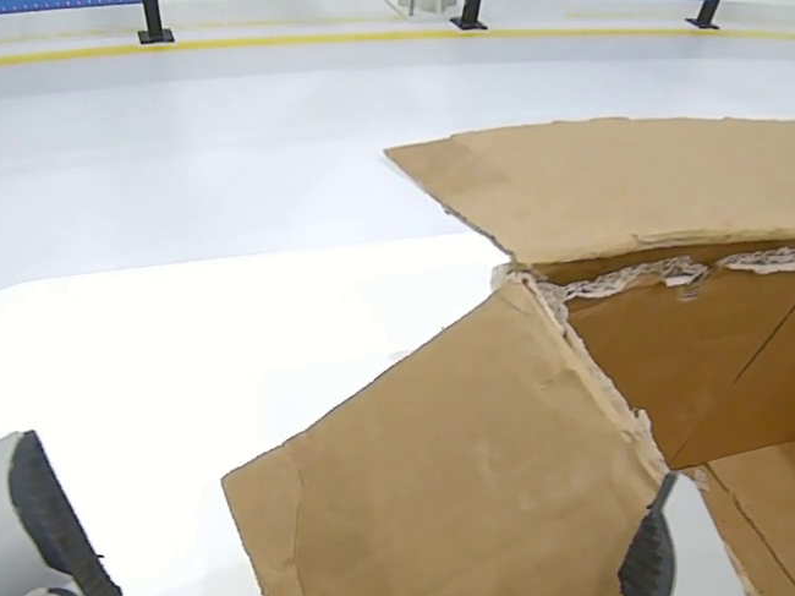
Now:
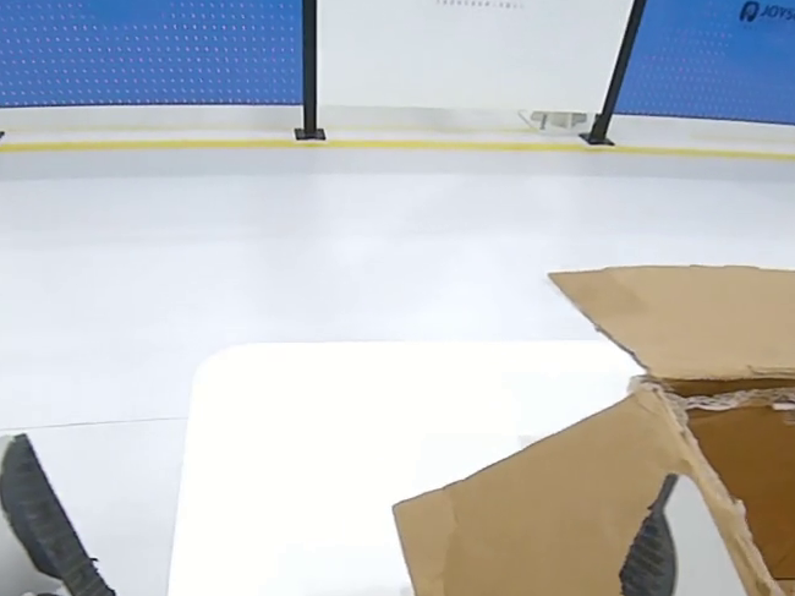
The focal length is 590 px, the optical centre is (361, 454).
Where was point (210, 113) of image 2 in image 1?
[38, 22]
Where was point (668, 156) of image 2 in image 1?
[543, 38]
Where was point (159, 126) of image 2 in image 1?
out of view
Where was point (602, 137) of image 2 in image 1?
[474, 21]
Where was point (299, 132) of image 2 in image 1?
[143, 35]
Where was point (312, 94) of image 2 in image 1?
out of view
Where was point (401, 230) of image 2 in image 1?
[269, 139]
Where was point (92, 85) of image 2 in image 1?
out of view
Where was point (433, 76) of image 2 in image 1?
out of view
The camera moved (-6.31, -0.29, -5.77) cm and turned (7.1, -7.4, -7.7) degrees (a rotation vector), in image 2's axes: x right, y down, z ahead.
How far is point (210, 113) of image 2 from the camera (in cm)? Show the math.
Match in image 1: (38, 22)
Lens distortion: too large to triangulate
Depth ~ 243.6 cm
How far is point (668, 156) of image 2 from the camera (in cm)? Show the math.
Match in image 1: (543, 38)
Lens distortion: too large to triangulate
Depth ~ 271.2 cm
